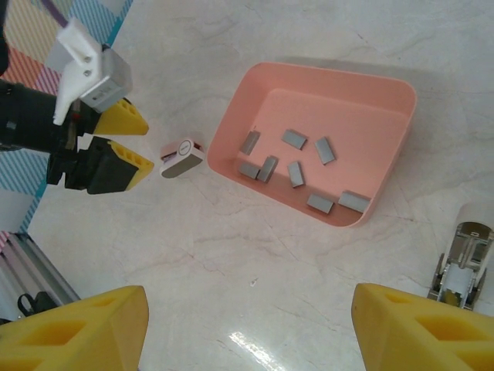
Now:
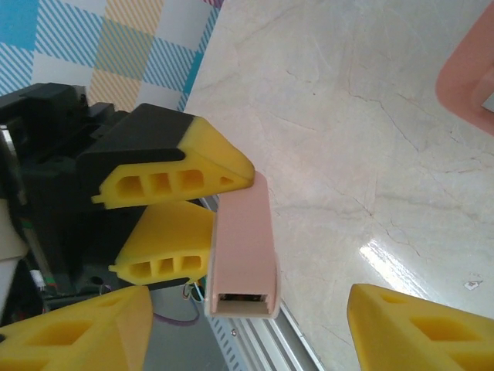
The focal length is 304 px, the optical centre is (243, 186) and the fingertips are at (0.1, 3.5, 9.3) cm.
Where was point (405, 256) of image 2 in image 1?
[216, 279]
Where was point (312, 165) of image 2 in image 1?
[150, 232]
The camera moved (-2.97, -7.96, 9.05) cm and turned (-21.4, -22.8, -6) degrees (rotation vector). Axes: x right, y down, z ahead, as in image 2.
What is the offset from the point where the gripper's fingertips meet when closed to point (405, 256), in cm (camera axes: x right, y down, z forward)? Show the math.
In image 1: (216, 279)
Lens distortion: small
With the camera's turn undone = (216, 279) rotated by (21.4, 22.8, 6) degrees = (336, 166)
Shift in y = 166 - 256 = -90 px
Pixels from centre = 166 - 186 = -20 px
Depth = (focal length × move down - pixels from centre × move ahead) / shift = (304 × (-7.96) - (-20) × 9.05) / (-90) = (-2419.84 - (-181)) / (-90) = -2238.84 / (-90) = 24.9 cm
Right of the camera = (x - centre x) × depth / focal length = (405 - 243) × 24.9 / 304 = 13.3 cm
Down from the camera = (y - centre y) × depth / focal length = (256 - 186) × 24.9 / 304 = 5.7 cm
Offset = (right, down, depth) - fingertips = (13.3, 5.7, 24.9) - (0.1, 3.5, 9.3) = (13.2, 2.2, 15.6) cm
Between the fingers? no
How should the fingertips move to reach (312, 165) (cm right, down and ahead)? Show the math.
In image 1: (150, 232)
Lens distortion: small
With the camera's turn undone = (150, 232) rotated by (21.4, 22.8, 6) degrees = (276, 113)
Shift in y = 113 - 165 = -52 px
Pixels from centre = 113 - 186 = -73 px
Depth = (focal length × move down - pixels from centre × move ahead) / shift = (304 × (-7.96) - (-73) × 9.05) / (-52) = (-2419.84 - (-660.65)) / (-52) = -1759.19 / (-52) = 33.8 cm
Right of the camera = (x - centre x) × depth / focal length = (312 - 243) × 33.8 / 304 = 7.7 cm
Down from the camera = (y - centre y) × depth / focal length = (165 - 186) × 33.8 / 304 = -2.3 cm
Offset = (right, down, depth) - fingertips = (7.7, -2.3, 33.8) - (0.1, 3.5, 9.3) = (7.6, -5.8, 24.5) cm
Between the fingers? no
